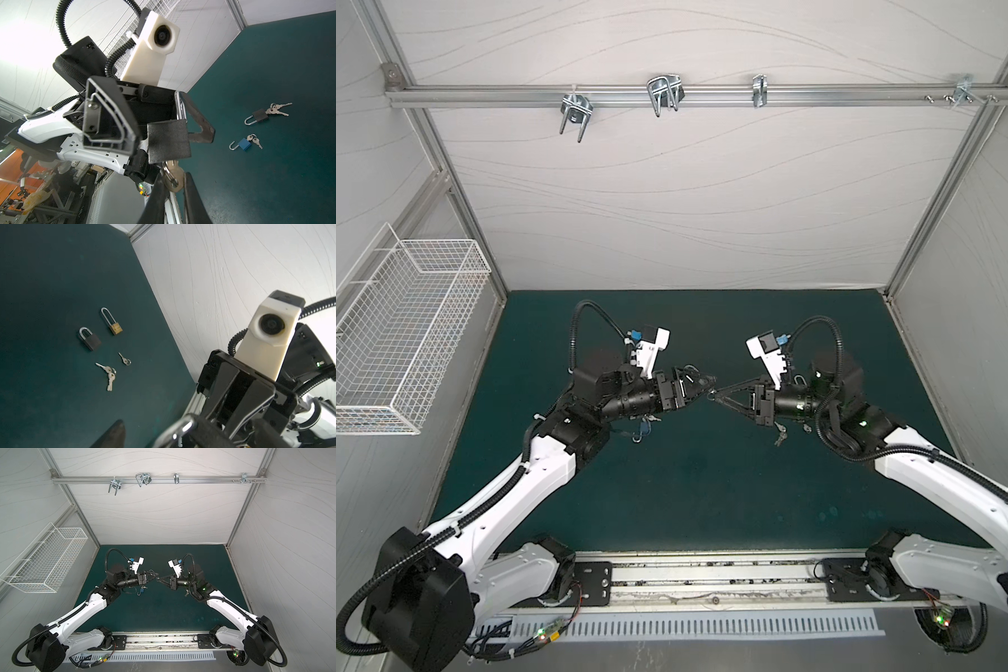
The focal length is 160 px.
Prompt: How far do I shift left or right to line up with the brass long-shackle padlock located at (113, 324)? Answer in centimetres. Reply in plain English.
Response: The TCP must translate sideways to align with the brass long-shackle padlock located at (113, 324), by 19.8 cm to the left.

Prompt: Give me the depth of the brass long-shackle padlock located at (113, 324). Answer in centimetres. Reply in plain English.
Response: The depth of the brass long-shackle padlock located at (113, 324) is 42.2 cm.

